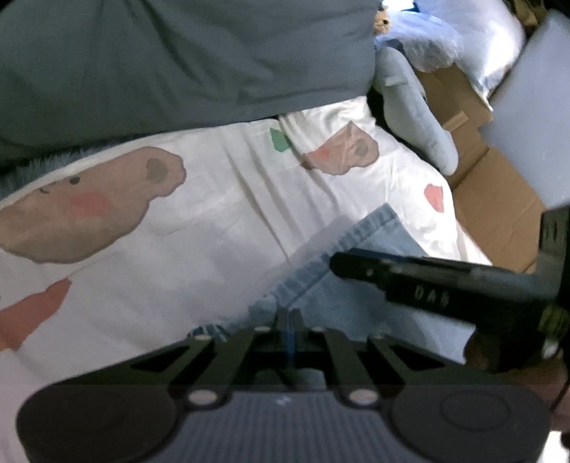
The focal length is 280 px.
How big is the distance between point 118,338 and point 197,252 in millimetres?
89

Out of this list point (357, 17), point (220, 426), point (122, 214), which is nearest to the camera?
point (220, 426)

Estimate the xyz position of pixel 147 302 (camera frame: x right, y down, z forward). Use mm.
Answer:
(-90, 45, 155)

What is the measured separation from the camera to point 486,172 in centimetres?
53.3

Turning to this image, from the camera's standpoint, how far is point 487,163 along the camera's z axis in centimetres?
52.5

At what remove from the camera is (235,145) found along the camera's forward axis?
0.31 metres

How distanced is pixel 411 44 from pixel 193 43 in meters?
0.54

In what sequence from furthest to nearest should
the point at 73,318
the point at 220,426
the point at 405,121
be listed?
the point at 405,121, the point at 73,318, the point at 220,426

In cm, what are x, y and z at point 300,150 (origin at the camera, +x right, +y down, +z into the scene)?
(2.2, -11.5, 36.9)

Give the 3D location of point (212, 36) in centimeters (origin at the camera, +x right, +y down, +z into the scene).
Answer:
(-8.3, -22.8, 24.5)

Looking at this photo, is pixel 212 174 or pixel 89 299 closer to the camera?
pixel 89 299

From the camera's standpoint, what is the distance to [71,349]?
0.11 meters

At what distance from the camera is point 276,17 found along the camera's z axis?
272 millimetres

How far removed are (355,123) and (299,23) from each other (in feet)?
0.64

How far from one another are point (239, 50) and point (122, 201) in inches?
9.13

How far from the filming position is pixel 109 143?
239mm

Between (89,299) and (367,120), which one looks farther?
(367,120)

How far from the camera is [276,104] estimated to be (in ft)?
1.21

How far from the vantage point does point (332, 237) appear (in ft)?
0.88

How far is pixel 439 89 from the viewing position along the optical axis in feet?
1.79

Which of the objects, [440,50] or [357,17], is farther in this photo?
[440,50]

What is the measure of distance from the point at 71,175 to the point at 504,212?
0.82 metres

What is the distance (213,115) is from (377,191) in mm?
247
